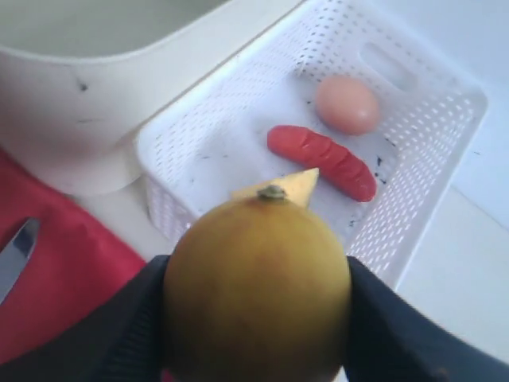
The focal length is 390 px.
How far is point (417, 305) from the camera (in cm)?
29.0
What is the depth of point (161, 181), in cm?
18.8
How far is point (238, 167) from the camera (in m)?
0.297
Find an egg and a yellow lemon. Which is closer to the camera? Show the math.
Egg: at (345, 103), depth ≈ 31.4 cm
Yellow lemon: at (258, 278), depth ≈ 8.6 cm
Compare the depths: 8.6 < 31.4
Answer: yellow lemon
